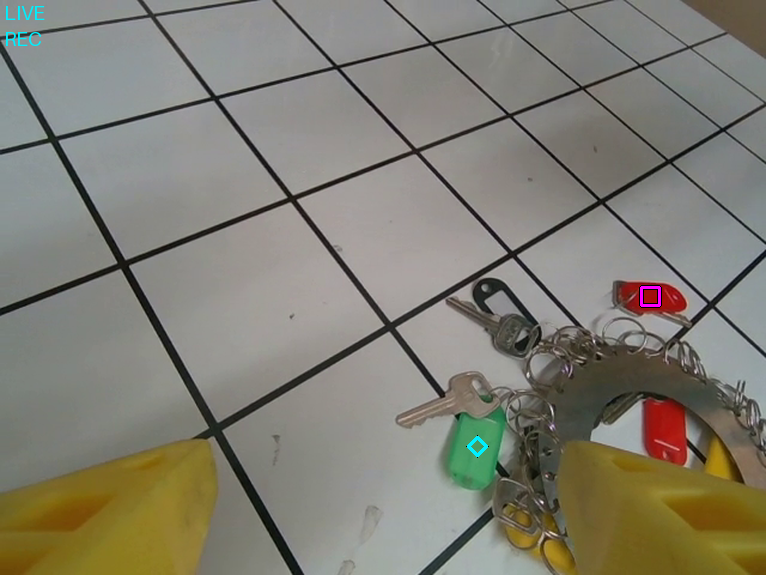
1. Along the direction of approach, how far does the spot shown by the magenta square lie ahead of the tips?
7.8 inches
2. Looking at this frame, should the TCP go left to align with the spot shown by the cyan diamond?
no
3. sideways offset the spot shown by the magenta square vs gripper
right 6.6 inches
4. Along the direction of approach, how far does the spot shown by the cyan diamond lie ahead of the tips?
3.9 inches
